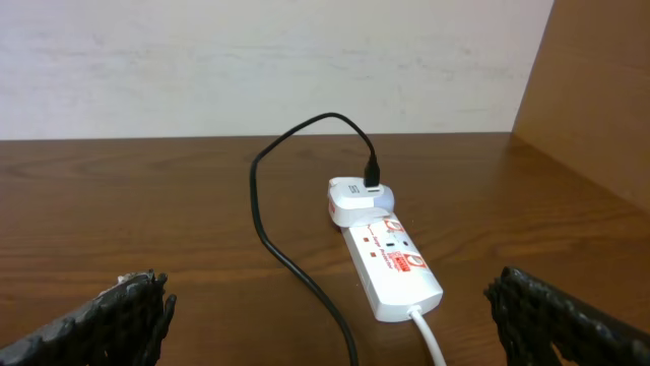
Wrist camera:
<question>For the log: distance between the point at (168,257) and the point at (582,49) (cm)? Reply in plain English.</question>
<answer>Measured point to point, the point at (168,257) and the point at (582,49) are 69.2 cm apart.</answer>
<question>For the log: distance between the point at (75,88) and the point at (462,309) (cm)? Reply in plain English.</question>
<answer>Measured point to point, the point at (75,88) and the point at (462,309) are 62.2 cm apart.</answer>
<question>For the log: distance between the point at (461,203) and the point at (64,185) (cm)? Reply in plain English.</question>
<answer>Measured point to point, the point at (461,203) and the point at (64,185) are 54.4 cm apart.</answer>
